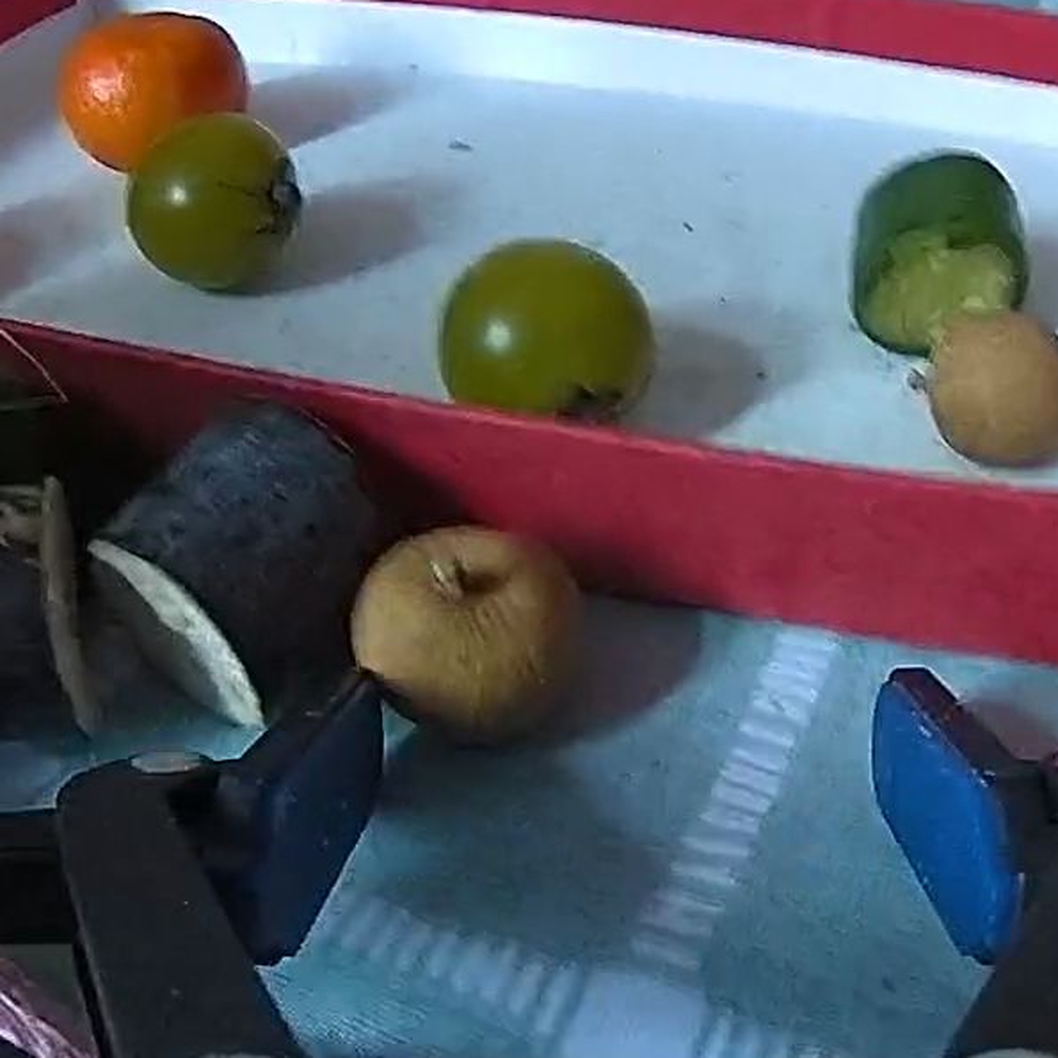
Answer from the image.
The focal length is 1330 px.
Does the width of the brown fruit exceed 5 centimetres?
Nope

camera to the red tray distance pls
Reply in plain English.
From the viewpoint of this photo, the red tray is 17 centimetres away.

